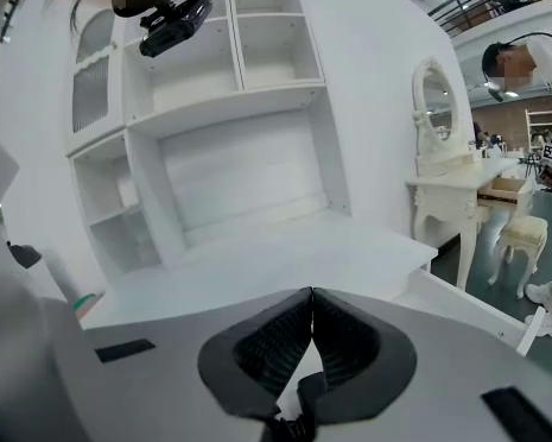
**Question:** The spot at pixel column 448, row 256 — depth? I need it in millimetres. Roughly is fine.
**Answer:** 1110mm

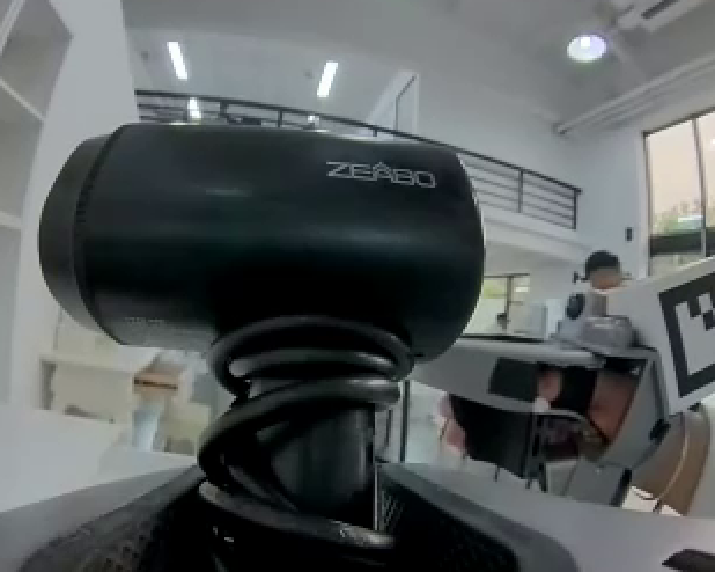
**Question:** The spot at pixel column 517, row 98 — depth? I need it in millimetres. Roughly is fine.
**Answer:** 5055mm

